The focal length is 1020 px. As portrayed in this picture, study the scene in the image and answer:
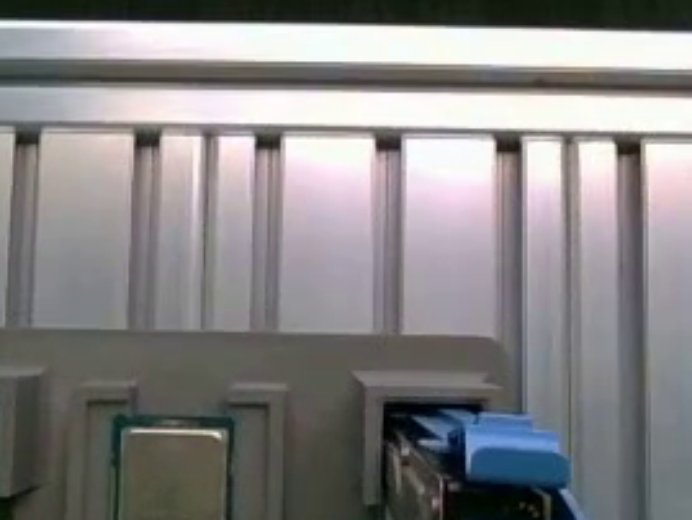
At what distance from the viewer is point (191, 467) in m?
0.305

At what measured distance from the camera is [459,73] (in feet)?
1.098

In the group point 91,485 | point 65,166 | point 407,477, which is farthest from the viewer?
point 65,166

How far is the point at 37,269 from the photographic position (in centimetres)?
32.8

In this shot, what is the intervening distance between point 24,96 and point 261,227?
8.9 centimetres

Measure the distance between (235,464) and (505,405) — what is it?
85 millimetres

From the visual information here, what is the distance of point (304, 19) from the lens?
3.726 ft

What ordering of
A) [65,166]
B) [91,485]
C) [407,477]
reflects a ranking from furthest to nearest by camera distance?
[65,166], [91,485], [407,477]

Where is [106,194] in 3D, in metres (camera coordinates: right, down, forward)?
(-0.078, -0.021, 0.330)

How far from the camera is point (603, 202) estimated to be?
0.333 meters

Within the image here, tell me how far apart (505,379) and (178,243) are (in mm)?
113

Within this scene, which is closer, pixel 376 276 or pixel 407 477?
pixel 407 477

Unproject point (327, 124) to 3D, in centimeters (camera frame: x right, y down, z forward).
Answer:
(-0.6, -4.4, 33.3)

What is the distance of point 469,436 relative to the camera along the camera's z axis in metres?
0.175

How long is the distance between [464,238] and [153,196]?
10.3 centimetres

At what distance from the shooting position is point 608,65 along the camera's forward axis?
13.18 inches

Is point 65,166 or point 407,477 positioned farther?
point 65,166

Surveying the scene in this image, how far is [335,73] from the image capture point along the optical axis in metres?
0.336

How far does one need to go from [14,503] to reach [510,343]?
164 millimetres

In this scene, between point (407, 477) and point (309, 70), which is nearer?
point (407, 477)

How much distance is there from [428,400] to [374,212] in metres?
0.069

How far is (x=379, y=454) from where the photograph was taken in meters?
0.285

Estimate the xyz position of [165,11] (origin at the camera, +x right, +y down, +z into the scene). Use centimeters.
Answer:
(-20.1, -27.8, 113.3)
